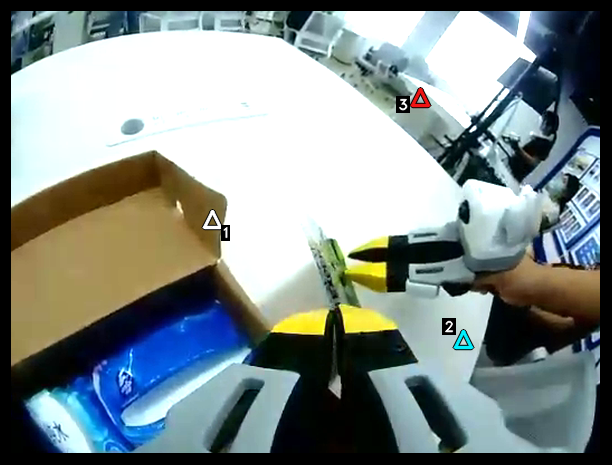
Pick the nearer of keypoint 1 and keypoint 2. keypoint 1
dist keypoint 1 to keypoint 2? about 0.380 m
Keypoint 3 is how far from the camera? about 1.658 m
